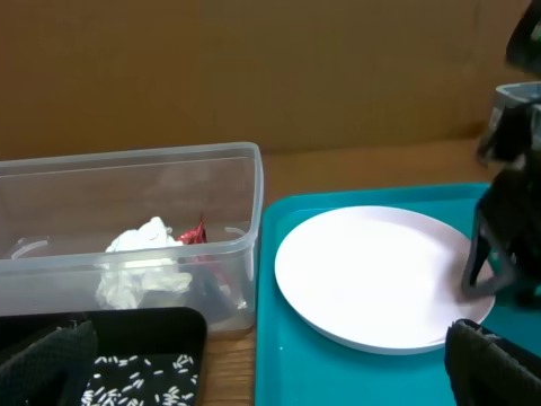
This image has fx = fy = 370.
Q1. So how much further back is point (503, 64) than point (301, 196), then? (in millimeters) No need to be exact. Tell me briefly.
A1. Something like 105 millimeters.

Q2. Seen from the camera, which is farther off, point (335, 319) or point (451, 362)? Answer in a sentence.
A2. Point (335, 319), it's more distant.

Q3. Of point (383, 187) and point (304, 277), which lies nearer to the camera? Answer in a sentence.
A3. It's point (304, 277).

Q4. Estimate the true distance between point (73, 27) and point (503, 64). (in millimeters) No need to be exact. Tell me briefly.
A4. About 650 millimeters.

